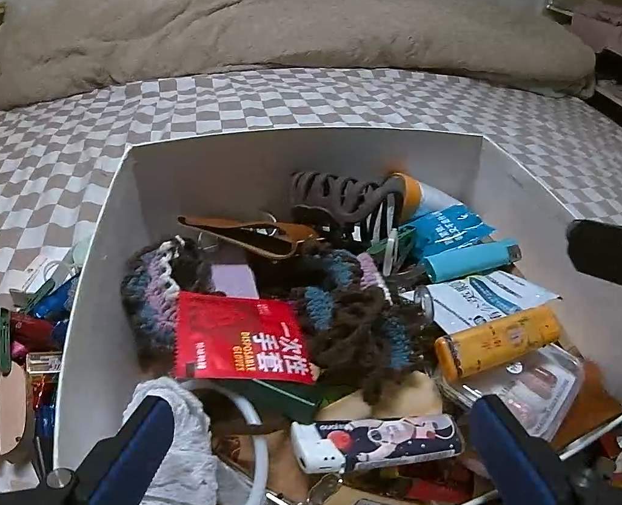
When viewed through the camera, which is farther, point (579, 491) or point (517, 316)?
point (517, 316)

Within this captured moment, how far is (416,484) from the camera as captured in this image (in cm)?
15.3

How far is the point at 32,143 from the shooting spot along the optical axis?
1.658ft

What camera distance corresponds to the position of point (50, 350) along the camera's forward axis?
21.5 cm

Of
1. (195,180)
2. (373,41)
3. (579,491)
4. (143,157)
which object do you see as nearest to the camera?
(579,491)

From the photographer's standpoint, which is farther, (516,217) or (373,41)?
(373,41)

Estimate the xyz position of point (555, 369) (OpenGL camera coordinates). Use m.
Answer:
(0.143, -0.064, -0.175)

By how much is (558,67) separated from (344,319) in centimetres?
128.2

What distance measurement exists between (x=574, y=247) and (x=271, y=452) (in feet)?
0.484

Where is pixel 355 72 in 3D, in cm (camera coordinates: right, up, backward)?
(10.7, 45.1, -85.0)

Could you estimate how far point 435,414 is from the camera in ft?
0.553

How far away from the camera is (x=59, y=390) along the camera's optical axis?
105 millimetres

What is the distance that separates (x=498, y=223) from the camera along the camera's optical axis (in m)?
0.309

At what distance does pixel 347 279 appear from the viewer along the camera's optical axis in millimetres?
194

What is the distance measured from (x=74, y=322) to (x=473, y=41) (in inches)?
44.25

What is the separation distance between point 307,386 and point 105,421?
0.095m

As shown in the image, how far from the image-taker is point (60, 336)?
199 millimetres

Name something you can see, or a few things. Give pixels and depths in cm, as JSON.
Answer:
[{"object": "light-blue lighter", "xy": [471, 263], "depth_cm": 23.5}, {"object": "white box", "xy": [92, 292], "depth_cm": 15.6}, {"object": "printed white-capped lighter", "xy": [377, 445], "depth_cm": 14.3}, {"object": "red glove packet", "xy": [240, 341], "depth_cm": 17.3}, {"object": "yellow lighter", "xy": [498, 341], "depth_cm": 17.1}]
